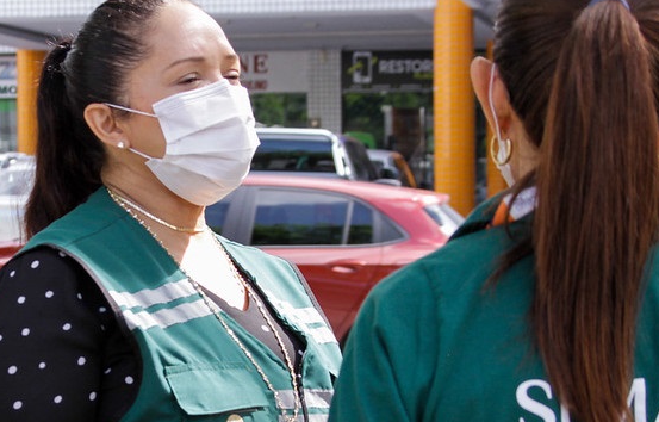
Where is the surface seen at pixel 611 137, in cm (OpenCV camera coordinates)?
(32, -8, 128)

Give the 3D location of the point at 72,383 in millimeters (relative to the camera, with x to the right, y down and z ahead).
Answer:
(-417, 279, 1835)

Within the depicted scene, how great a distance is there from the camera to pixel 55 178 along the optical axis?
2.27 metres

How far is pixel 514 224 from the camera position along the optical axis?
137 centimetres

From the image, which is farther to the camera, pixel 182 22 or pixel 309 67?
pixel 309 67

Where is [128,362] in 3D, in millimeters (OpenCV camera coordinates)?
(-339, 256, 1906)

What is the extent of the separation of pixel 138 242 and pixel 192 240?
0.20 m

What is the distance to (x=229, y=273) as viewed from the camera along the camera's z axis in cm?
227

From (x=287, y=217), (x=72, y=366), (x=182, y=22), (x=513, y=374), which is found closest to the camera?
(x=513, y=374)

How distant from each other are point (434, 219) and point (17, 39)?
16063 mm

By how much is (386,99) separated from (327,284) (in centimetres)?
1619

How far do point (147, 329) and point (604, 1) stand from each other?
973mm

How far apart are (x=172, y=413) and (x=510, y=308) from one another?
0.77 meters

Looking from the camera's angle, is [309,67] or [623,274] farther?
[309,67]

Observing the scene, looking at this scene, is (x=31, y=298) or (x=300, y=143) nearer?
(x=31, y=298)

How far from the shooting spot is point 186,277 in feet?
6.86

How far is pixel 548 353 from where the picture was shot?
1281 millimetres

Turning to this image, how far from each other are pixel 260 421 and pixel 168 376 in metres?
0.21

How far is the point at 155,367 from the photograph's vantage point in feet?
6.15

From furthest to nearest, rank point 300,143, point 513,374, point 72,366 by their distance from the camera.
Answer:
point 300,143
point 72,366
point 513,374

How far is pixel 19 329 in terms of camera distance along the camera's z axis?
1837mm

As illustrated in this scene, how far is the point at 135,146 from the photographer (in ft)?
7.19

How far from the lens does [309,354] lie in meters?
2.16
